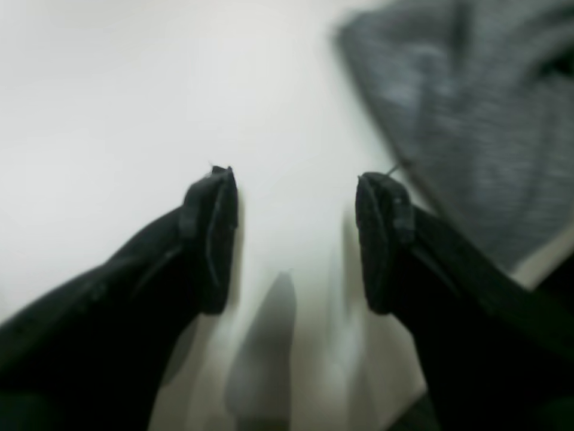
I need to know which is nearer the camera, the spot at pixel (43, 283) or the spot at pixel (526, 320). the spot at pixel (526, 320)
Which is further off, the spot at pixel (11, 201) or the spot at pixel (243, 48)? the spot at pixel (243, 48)
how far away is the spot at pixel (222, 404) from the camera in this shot 122 mm
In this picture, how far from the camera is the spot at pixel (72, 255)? 111 mm
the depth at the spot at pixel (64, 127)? 118 mm
